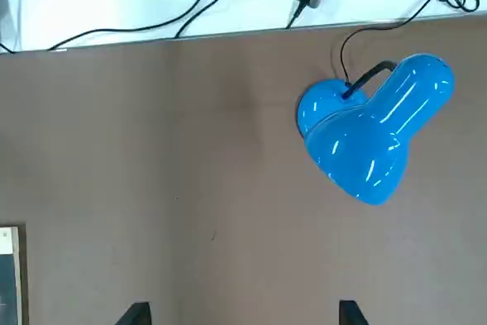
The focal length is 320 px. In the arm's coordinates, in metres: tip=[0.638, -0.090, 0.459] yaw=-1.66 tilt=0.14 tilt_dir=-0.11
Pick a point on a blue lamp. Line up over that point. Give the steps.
Blue lamp: at (357, 136)
Spot straight below the gripper: (261, 224)
Error right in the picture ≈ 0.091 m
Error up in the picture ≈ 0.105 m
Picture right, in the arm's axes = (cos(yaw), sin(yaw)) = (cos(-1.66), sin(-1.66)) = (-0.089, -0.996)
Picture up, in the arm's axes = (-sin(yaw), cos(yaw)) = (0.996, -0.089)
Move = error right * picture right + error up * picture up = 0.091 * (-0.089, -0.996) + 0.105 * (0.996, -0.089) = (0.096, -0.100) m
Target = tip + move = (0.638, -0.090) + (0.096, -0.100) = (0.734, -0.190) m
Length of the move = sqrt(0.096^2 + (-0.100)^2) = 0.139 m
Lined up before the move (within 0.02 m)? 0.139 >= 0.02, so no
